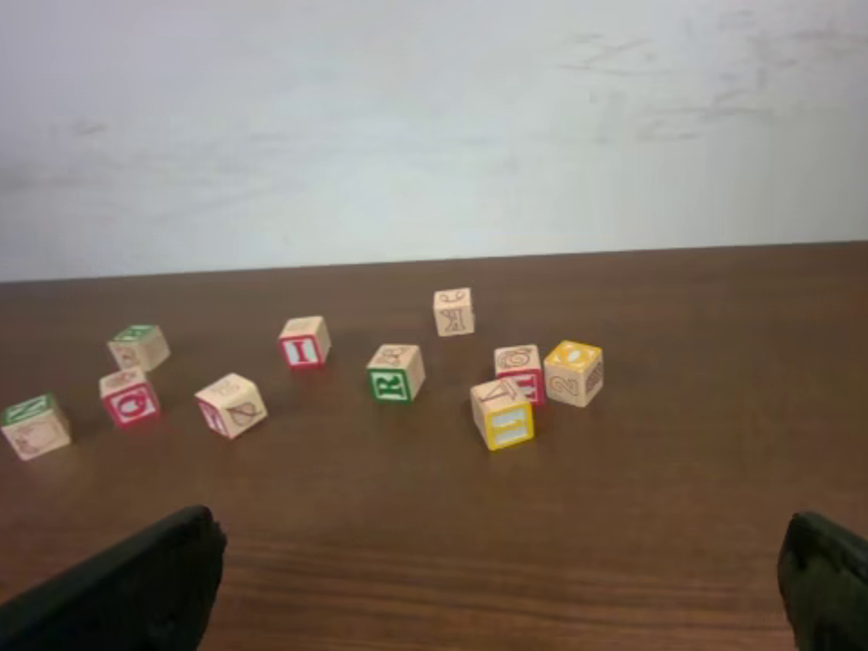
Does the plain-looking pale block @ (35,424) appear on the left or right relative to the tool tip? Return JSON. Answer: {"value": "left"}
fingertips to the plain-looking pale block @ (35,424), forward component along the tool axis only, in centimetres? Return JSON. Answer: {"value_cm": 26.5}
